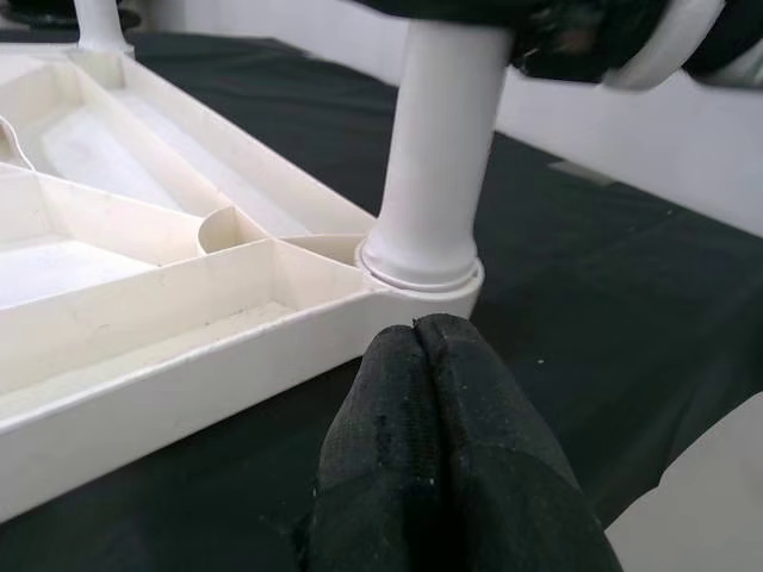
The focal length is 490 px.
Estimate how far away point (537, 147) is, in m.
0.536
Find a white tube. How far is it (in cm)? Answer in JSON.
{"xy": [420, 247], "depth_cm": 20.8}
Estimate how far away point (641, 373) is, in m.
0.243
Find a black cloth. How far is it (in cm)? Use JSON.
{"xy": [621, 303], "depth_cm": 28.8}
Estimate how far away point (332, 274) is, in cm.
22.4
